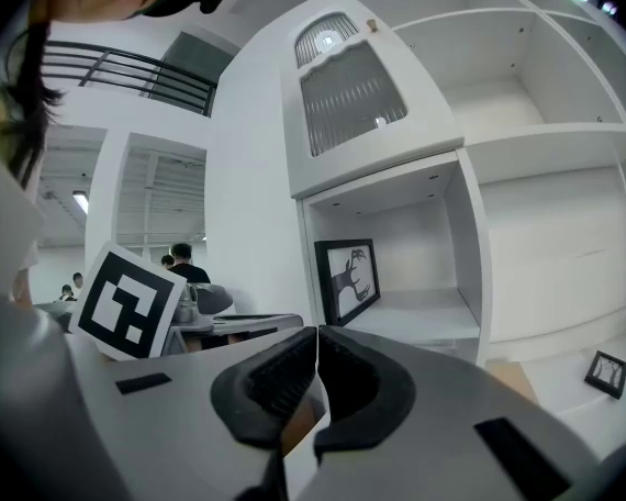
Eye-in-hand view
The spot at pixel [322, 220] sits 33.8 cm from the camera.
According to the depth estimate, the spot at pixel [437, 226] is 35.6 cm from the camera.
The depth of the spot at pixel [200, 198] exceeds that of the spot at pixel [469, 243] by 242.0 cm.
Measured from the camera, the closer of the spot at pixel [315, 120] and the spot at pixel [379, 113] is the spot at pixel [379, 113].
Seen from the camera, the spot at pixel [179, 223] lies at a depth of 341.5 cm.
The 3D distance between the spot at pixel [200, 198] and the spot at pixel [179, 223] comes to 147.8 cm.
